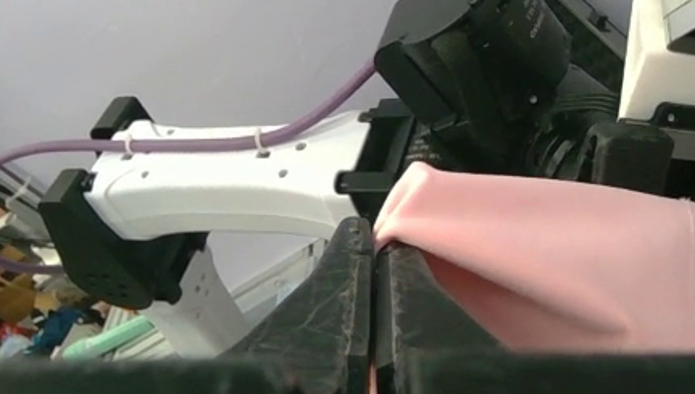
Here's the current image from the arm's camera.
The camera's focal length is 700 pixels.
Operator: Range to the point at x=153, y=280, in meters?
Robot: Estimated at 0.489 m.
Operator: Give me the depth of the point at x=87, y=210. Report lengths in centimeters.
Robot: Roughly 43.5 cm from the viewpoint.
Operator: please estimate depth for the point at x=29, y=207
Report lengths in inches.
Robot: Looks like 37.5 in.
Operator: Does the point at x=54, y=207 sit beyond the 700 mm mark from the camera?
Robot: no
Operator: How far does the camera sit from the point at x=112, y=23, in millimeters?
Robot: About 802 mm from the camera.
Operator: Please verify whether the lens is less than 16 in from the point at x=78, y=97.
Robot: no
